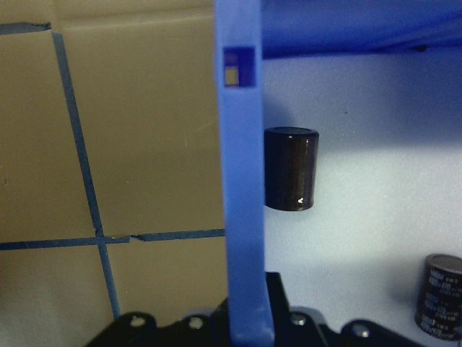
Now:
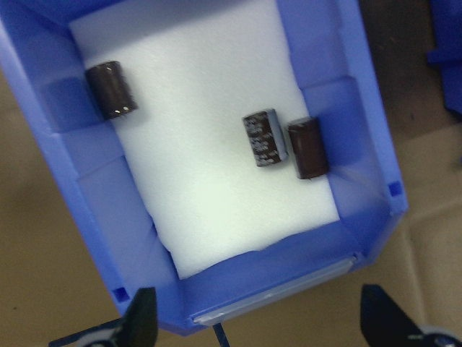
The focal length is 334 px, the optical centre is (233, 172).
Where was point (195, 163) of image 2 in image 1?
out of view
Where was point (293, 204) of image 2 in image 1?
out of view
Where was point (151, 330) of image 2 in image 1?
on the gripper
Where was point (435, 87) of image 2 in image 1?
out of view
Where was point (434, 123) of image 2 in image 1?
out of view
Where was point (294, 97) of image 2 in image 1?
out of view
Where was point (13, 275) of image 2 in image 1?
out of view
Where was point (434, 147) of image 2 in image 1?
out of view
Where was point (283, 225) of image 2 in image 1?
out of view
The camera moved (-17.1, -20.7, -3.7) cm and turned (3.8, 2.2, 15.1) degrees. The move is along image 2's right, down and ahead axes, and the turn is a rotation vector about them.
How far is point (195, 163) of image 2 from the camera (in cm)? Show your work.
Match in image 1: out of view, so can't triangulate
Estimated depth ≈ 32.5 cm
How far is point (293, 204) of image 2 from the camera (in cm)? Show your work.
Match in image 1: out of view, so can't triangulate
Estimated depth ≈ 33.7 cm
